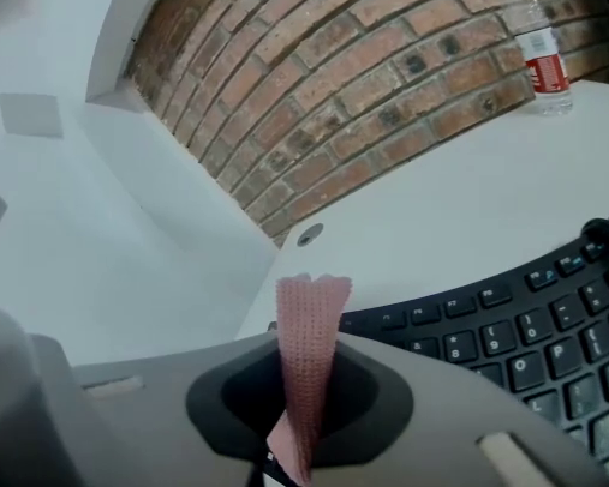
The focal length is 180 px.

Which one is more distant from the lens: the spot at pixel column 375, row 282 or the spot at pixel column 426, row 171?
the spot at pixel column 426, row 171
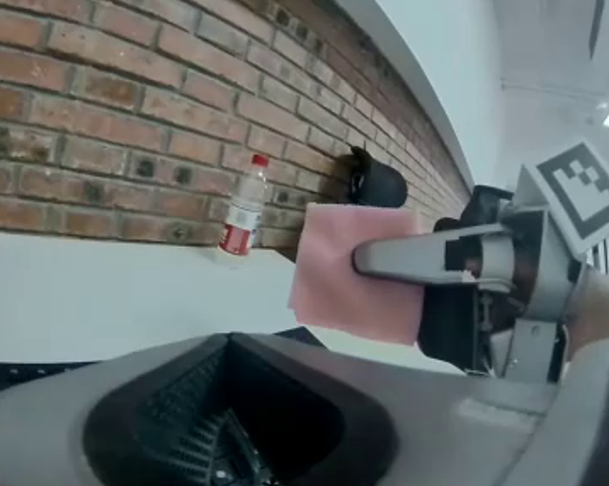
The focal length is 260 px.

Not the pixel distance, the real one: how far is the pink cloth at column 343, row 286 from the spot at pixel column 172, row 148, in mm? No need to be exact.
393 mm
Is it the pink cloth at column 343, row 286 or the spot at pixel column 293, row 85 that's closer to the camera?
the pink cloth at column 343, row 286
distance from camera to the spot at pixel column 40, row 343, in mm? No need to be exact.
150 mm
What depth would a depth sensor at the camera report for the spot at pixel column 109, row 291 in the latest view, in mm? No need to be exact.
268 mm
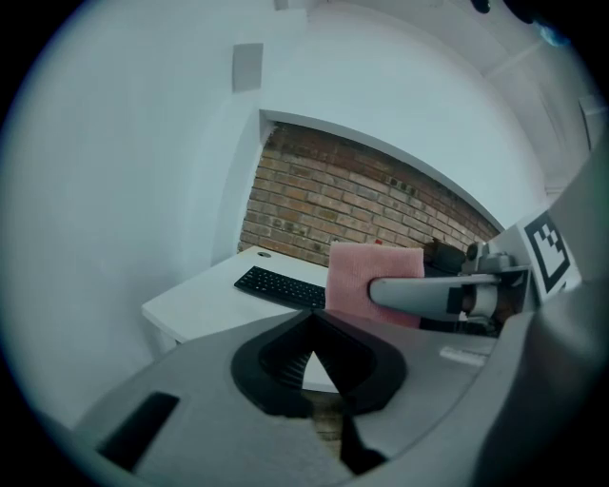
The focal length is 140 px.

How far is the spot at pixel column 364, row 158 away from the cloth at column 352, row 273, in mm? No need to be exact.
768 mm
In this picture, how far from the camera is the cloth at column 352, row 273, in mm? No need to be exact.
134 mm
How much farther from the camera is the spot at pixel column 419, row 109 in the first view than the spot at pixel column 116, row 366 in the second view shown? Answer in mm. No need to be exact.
173 mm
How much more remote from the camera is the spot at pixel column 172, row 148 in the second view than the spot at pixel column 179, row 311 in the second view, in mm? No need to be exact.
103 mm
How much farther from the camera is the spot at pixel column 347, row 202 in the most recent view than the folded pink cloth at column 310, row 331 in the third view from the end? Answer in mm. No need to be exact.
644 mm
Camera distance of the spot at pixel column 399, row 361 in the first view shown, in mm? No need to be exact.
66 mm
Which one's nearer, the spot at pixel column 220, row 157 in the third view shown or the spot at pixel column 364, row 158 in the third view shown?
the spot at pixel column 220, row 157 in the third view shown
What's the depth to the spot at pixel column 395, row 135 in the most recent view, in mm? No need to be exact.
517 mm
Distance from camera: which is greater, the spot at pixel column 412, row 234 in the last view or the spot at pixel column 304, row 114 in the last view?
the spot at pixel column 412, row 234 in the last view
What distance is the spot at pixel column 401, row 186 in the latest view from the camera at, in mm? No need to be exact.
698 mm
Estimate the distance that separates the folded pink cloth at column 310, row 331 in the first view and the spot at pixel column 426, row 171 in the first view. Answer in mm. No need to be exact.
295 mm
